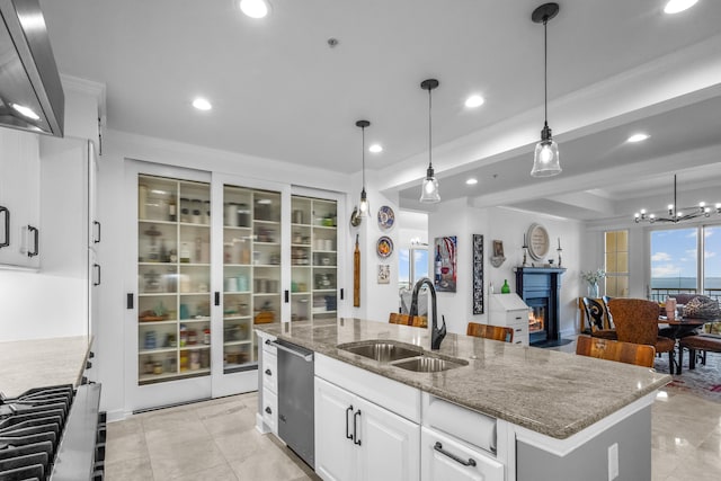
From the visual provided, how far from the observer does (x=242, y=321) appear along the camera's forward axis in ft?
14.2

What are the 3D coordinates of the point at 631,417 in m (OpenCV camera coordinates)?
(1.10, 0.72, 1.53)

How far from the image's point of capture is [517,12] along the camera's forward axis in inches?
75.5

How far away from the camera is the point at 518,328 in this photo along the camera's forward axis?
6316mm

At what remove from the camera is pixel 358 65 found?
243cm

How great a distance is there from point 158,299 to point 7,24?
3640 millimetres

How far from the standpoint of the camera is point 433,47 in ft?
7.32

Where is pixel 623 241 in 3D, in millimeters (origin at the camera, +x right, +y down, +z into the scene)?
(5624, 24, 8062)

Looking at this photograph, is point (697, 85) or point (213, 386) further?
point (213, 386)

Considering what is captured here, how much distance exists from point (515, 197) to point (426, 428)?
479 centimetres

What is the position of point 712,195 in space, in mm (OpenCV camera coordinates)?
(5343, -684, 5723)

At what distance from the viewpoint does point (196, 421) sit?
3359 mm

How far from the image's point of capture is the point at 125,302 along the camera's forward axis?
3555mm

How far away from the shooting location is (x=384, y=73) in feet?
8.30

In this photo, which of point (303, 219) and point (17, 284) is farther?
point (303, 219)

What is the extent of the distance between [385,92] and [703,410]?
4254 millimetres

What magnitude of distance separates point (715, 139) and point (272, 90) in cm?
403

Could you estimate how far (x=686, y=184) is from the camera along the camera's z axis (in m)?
5.88

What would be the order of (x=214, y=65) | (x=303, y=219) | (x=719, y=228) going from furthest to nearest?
1. (x=719, y=228)
2. (x=303, y=219)
3. (x=214, y=65)

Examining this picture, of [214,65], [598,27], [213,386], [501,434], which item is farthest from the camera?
[213,386]

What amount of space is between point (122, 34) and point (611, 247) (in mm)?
9332

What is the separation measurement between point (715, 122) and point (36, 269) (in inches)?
201

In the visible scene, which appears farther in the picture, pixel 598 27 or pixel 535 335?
pixel 535 335
